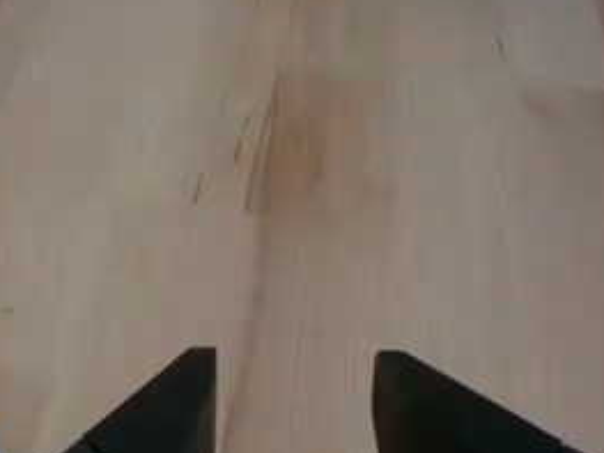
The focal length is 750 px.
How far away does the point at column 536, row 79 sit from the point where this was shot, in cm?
About 30.2 centimetres from the camera.
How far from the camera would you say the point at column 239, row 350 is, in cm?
About 20.7 centimetres.
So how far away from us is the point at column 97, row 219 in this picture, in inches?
The point at column 97, row 219 sits about 8.9 inches away.
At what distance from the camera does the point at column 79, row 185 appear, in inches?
It's 9.2 inches away.
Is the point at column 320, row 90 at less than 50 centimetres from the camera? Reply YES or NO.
YES
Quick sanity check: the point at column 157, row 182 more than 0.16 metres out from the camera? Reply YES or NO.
YES
